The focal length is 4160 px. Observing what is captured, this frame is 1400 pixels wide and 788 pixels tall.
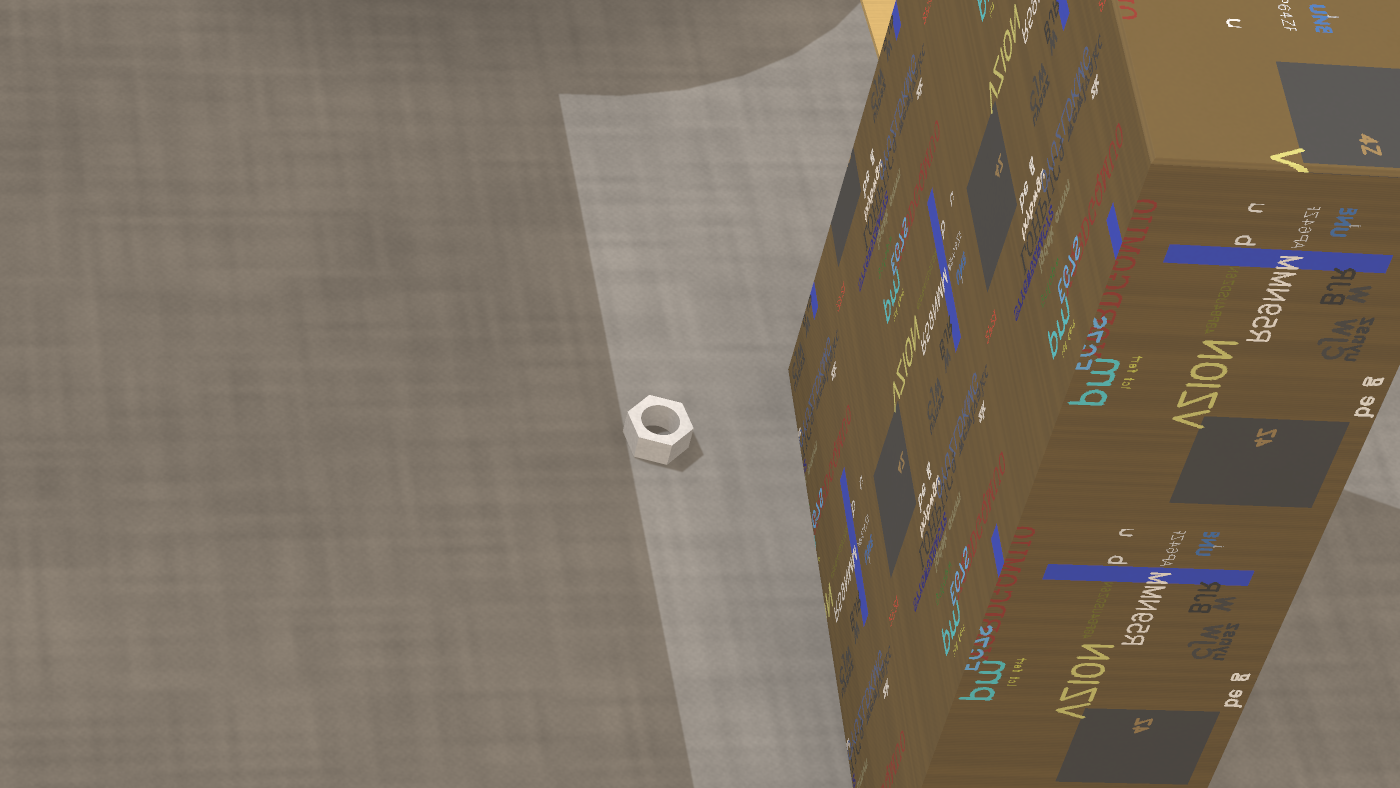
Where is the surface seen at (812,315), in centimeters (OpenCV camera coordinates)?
(2.5, -1.7, 90.7)

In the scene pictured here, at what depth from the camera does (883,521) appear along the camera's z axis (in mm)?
838

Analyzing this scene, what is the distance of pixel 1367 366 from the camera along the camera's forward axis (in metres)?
0.719

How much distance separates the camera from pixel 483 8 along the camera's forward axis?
38.96 inches

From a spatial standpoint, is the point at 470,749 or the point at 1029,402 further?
the point at 470,749

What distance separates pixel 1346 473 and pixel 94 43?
34.9cm

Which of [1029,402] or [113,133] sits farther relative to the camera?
[113,133]

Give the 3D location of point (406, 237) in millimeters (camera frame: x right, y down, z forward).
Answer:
(-66, -35, 936)

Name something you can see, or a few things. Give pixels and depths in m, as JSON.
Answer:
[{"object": "nut", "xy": [663, 418], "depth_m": 0.909}]

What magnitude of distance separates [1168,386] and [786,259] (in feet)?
0.803

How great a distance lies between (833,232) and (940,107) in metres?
0.088

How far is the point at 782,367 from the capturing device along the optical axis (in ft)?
3.051

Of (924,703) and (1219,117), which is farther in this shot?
(924,703)

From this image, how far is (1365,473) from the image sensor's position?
0.940m

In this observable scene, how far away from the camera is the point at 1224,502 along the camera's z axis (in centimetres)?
74.3

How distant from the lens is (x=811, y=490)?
0.901m

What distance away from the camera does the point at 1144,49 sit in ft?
2.267

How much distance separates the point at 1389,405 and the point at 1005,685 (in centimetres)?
21.1
